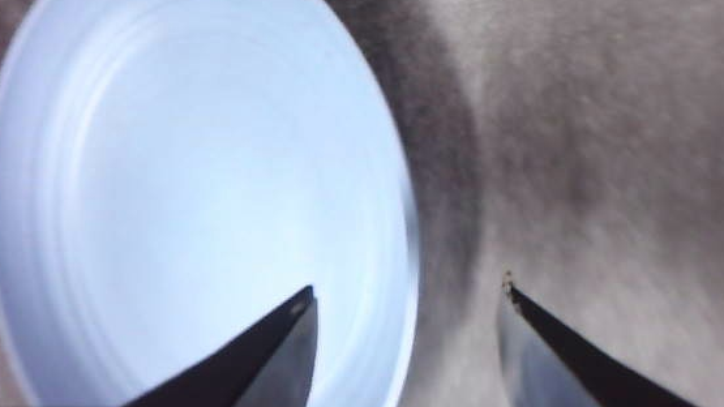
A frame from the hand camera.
Is the plate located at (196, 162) to the gripper's left or to its right? Reply in plain English. -> Should be left.
Give the vertical distance between the gripper's pointing direction and the plate in the hand-mounted camera view. Reply in plain English. -> A correction of 0.3 cm up.
